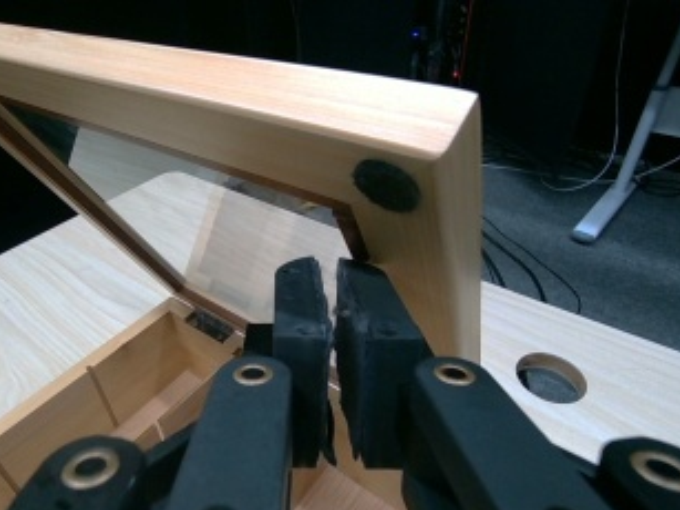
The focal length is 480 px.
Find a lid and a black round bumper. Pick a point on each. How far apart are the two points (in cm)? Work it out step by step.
Lid: pixel (182, 100), depth: about 9.1 cm
Black round bumper: pixel (386, 185), depth: about 7.8 cm
Gap in the image plane: about 4.0 cm
Depth gap = 9.1 - 7.8 = 1.3 cm
Distance = sqrt(gap in the image plane^2 + depth gap^2) = sqrt(4.0^2 + 1.3^2) = 4.2 cm
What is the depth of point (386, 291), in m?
0.090
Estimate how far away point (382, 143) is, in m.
0.071
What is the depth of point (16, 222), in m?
1.088
